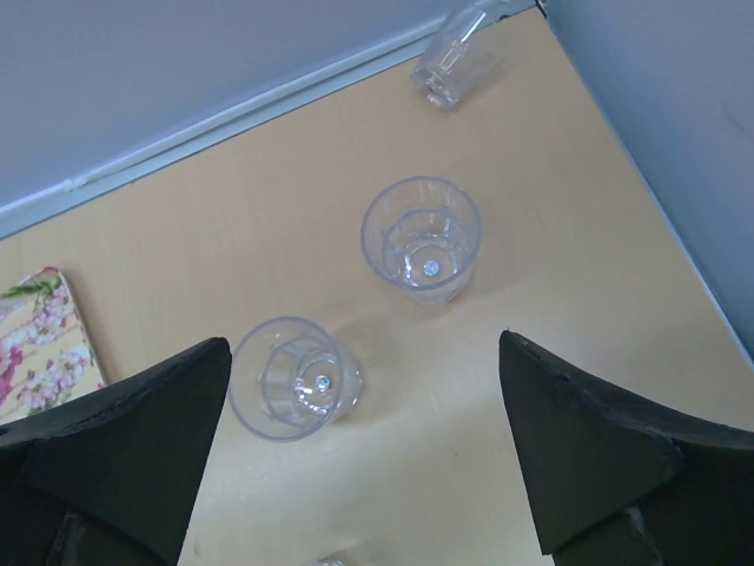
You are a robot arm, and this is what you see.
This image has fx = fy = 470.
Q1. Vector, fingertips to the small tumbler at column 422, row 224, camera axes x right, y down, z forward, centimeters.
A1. (4.4, -7.5, 27.1)

